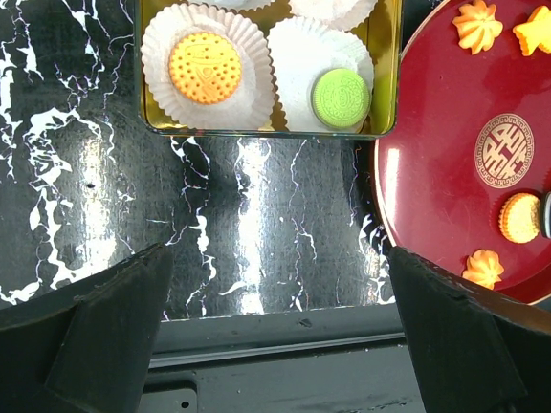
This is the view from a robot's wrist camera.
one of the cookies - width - 4.0 cm
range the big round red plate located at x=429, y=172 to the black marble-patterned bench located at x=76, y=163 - 28.4 cm
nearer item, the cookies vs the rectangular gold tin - the rectangular gold tin
